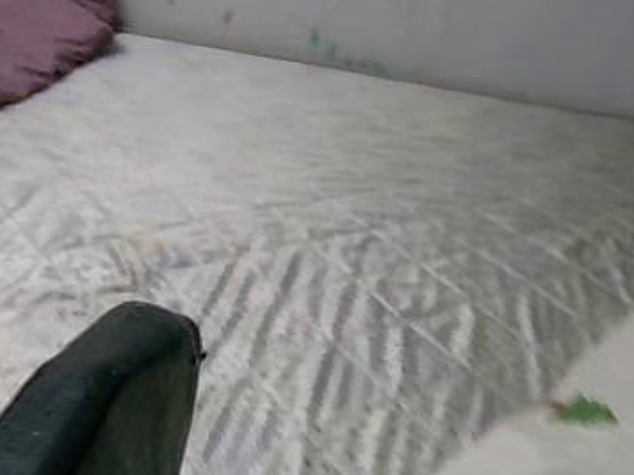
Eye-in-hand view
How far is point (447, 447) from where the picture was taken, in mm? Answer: Roughly 615 millimeters.
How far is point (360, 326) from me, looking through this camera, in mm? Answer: Roughly 757 millimeters.
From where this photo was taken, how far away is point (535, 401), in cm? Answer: Roughly 67.8 centimeters.
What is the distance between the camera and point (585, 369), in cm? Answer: Roughly 54.4 centimeters.
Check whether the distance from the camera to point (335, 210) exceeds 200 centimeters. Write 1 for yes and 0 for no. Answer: 0
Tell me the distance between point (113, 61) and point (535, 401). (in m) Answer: Roughly 1.040 meters.
